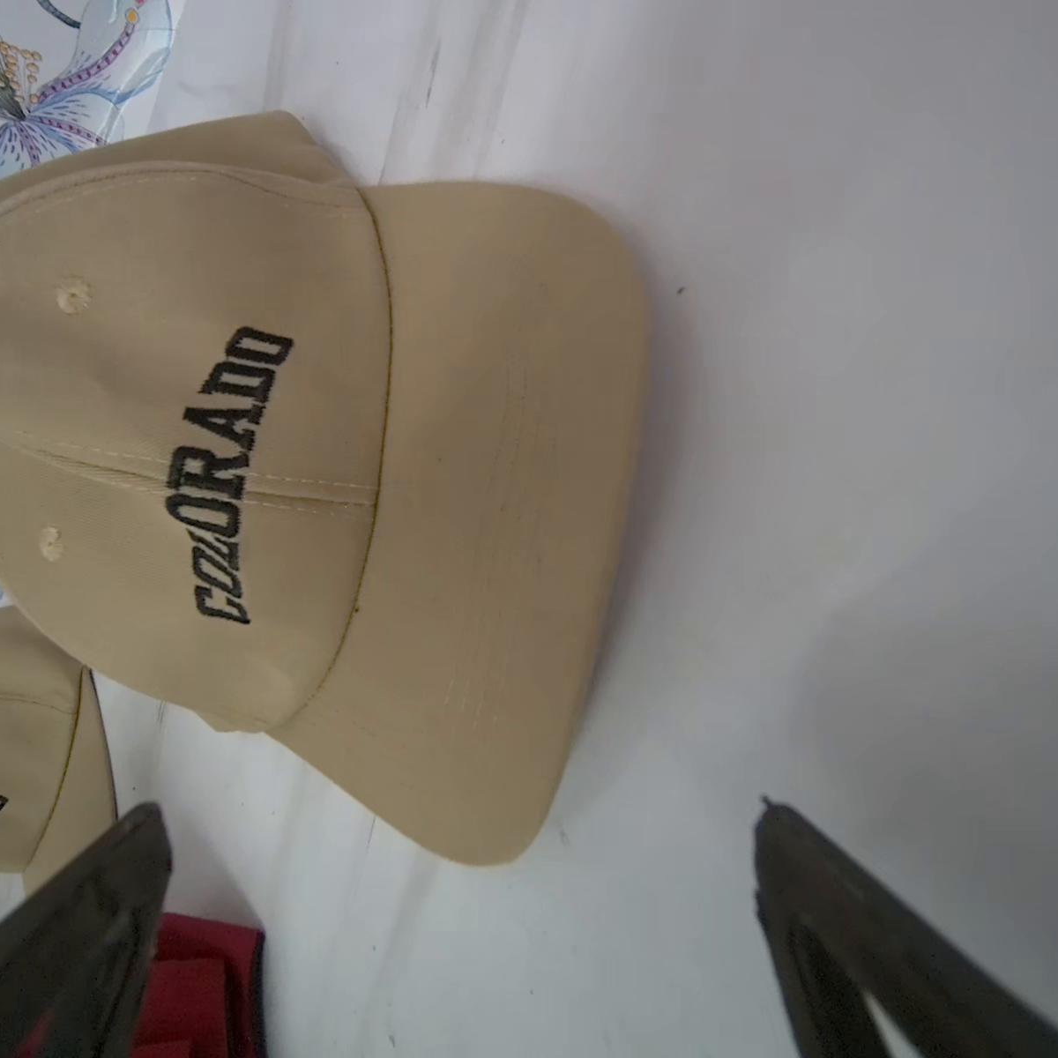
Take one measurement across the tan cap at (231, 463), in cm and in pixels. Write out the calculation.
Physical size ≈ 17.7 cm
Opposite edges: (161, 699), (324, 154)
Apparent size = √((324 − 161)² + (699 − 154)²) = 569 px
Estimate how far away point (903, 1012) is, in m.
0.066
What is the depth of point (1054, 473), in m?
0.088
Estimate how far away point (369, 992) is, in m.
0.184
